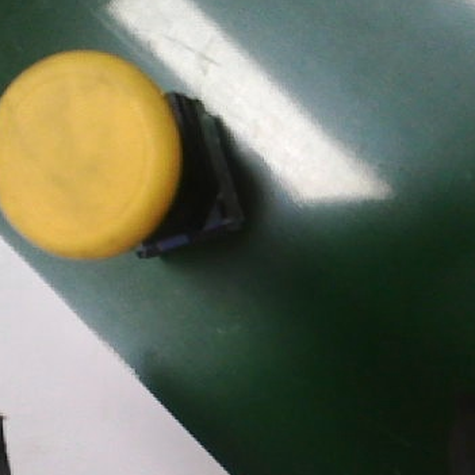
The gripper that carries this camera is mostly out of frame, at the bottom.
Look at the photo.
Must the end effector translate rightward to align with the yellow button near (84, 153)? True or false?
False.
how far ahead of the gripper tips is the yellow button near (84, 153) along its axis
27 millimetres.
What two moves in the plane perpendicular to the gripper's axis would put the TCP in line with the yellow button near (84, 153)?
Left: 29 millimetres; up: 48 millimetres.
